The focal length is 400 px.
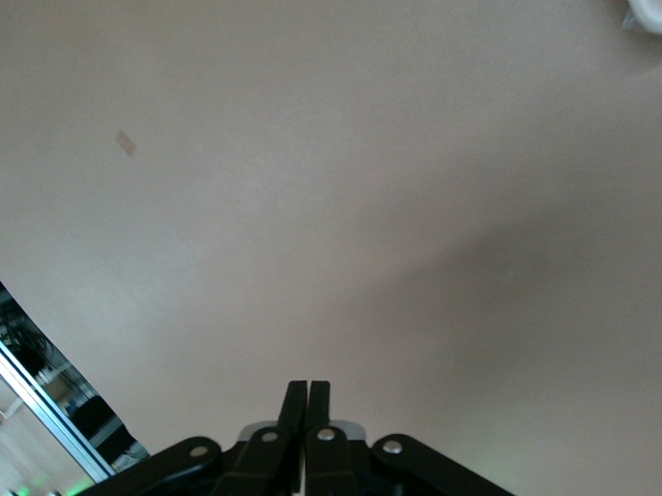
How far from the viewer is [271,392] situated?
23.67 inches

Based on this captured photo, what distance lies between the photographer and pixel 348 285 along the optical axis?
1.423ft

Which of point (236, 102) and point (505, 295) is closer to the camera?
point (505, 295)

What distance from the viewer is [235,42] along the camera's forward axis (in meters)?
0.363

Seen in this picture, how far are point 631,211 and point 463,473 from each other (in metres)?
0.268

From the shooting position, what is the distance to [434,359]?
0.425 meters

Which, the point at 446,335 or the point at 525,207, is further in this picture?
the point at 446,335

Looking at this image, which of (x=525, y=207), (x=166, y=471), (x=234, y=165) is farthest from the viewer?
(x=234, y=165)

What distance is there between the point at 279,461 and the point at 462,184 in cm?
27.4

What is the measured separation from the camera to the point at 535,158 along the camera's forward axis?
293 millimetres

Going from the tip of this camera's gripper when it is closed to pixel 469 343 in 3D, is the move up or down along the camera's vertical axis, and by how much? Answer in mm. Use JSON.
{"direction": "down", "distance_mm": 28}

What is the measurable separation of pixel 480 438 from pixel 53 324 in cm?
91.0

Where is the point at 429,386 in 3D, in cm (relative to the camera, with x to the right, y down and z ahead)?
(10.7, 15.1, 44.7)

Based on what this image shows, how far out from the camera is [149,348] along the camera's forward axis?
0.724 meters

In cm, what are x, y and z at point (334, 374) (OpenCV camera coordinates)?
(0.0, 15.6, 51.3)

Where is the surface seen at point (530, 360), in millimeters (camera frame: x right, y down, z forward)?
(183, 101, 373)

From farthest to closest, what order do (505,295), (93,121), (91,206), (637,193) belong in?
(91,206) → (93,121) → (505,295) → (637,193)

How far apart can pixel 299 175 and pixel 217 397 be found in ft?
1.538

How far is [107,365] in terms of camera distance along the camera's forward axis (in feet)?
2.802

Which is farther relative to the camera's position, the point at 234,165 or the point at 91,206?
the point at 91,206

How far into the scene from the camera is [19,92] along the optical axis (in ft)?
1.802

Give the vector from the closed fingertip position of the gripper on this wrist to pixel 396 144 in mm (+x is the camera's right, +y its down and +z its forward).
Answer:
(63, -153, 173)

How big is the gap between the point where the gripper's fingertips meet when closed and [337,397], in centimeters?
39.1

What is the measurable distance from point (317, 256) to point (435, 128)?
18.6 cm

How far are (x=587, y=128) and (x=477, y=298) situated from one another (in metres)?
0.165

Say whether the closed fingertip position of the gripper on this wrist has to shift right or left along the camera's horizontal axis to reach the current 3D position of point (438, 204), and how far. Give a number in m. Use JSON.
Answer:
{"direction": "right", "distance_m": 0.099}

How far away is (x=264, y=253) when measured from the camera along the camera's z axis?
0.471 meters
